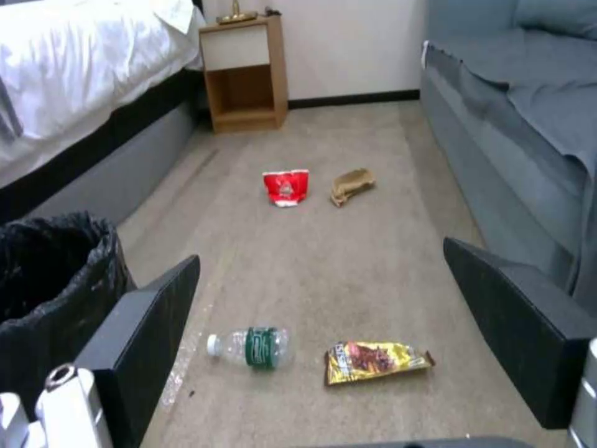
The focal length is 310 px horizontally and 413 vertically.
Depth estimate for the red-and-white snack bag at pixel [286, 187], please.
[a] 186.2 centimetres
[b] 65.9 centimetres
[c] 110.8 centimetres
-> [c]
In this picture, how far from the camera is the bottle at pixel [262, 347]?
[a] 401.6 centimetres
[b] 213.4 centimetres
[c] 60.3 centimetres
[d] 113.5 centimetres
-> [c]
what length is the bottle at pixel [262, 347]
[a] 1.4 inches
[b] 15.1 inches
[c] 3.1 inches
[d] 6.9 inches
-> [d]
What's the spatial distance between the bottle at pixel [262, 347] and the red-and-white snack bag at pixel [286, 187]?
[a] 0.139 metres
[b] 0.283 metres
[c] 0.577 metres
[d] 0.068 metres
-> [c]
